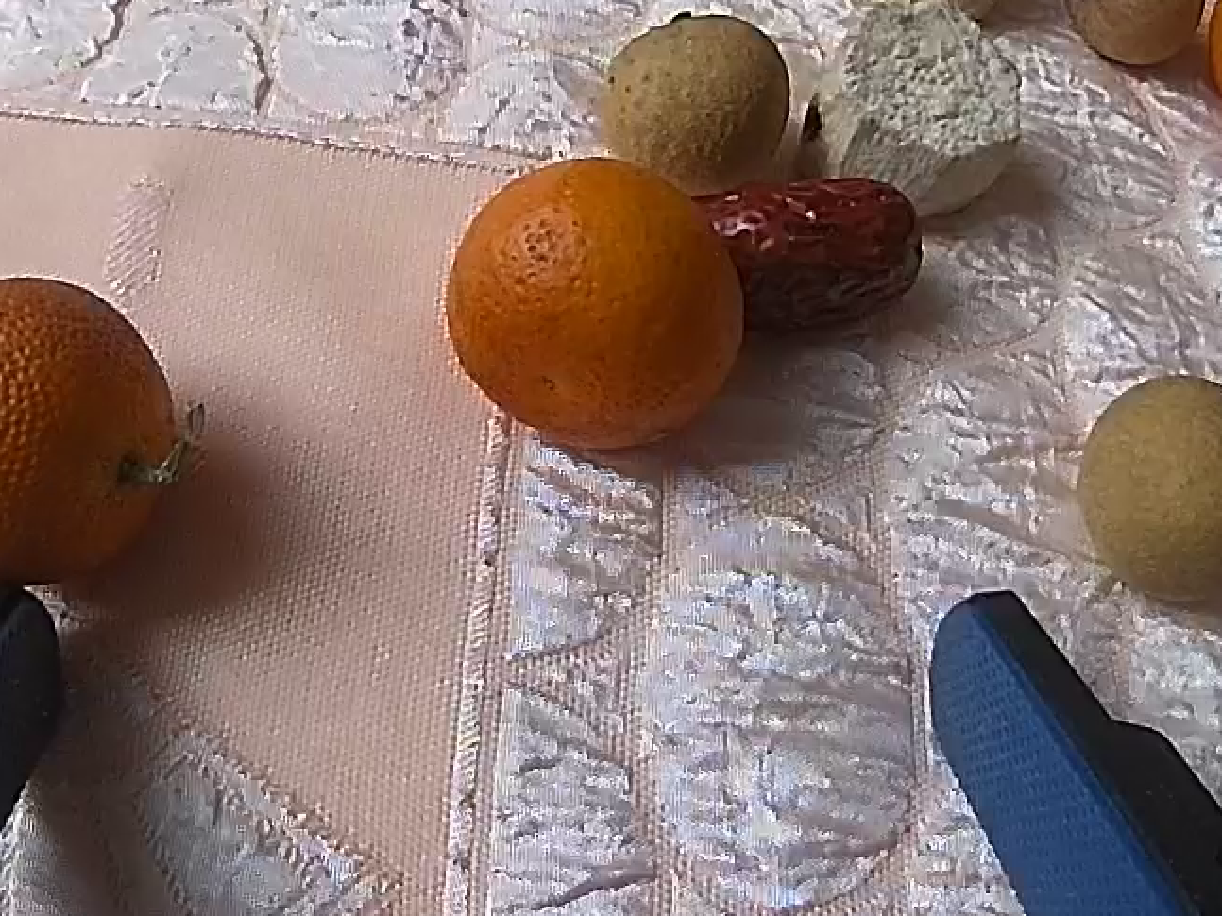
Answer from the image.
**From the camera's viewpoint, would 'go left of the orange at (588, 288)' be a good hint for finding the brown fruit at (818, 254)?**
no

**If a tool sweeps the brown fruit at (818, 254) rightward in the camera image, does the brown fruit at (818, 254) get closer to the orange at (588, 288)?**
no

